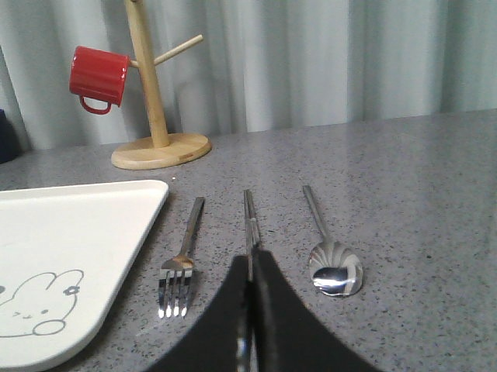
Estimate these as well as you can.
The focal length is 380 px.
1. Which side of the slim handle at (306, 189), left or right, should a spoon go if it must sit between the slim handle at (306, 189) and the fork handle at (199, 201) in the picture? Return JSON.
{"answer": "left"}
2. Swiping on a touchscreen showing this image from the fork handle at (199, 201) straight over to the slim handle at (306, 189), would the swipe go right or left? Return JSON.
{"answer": "right"}
